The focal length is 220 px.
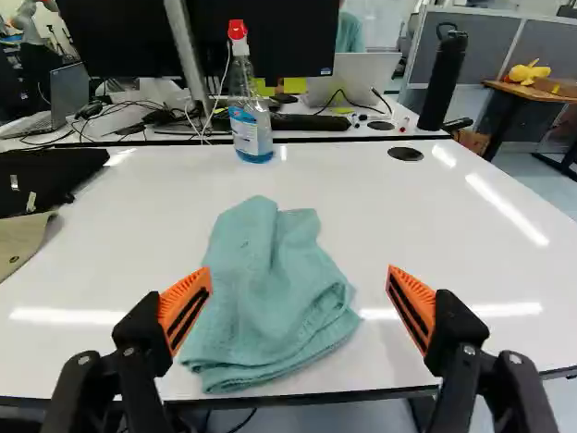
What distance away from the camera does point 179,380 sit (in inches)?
7.80

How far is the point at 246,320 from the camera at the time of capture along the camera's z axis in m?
0.207

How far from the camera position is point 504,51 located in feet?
6.011

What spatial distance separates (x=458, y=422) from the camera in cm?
7.3

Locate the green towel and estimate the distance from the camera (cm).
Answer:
(269, 313), 21.2 cm

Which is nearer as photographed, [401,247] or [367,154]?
[401,247]

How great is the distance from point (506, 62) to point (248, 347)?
301.8cm

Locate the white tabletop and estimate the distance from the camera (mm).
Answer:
[426, 210], 395 mm

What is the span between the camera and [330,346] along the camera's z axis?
201 mm

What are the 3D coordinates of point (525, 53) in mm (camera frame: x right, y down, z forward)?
(2147, -1482, 1872)

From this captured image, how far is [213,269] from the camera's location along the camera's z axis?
0.842 ft

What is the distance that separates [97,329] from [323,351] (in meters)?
0.242

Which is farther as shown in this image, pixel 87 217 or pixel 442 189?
pixel 442 189

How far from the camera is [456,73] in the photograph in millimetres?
631

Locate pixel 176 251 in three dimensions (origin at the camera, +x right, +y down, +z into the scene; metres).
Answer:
(-0.166, 0.052, 0.329)

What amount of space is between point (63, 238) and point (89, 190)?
0.155m

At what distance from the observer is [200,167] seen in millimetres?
548

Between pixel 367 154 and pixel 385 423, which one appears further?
pixel 385 423

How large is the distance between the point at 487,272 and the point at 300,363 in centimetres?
28.0
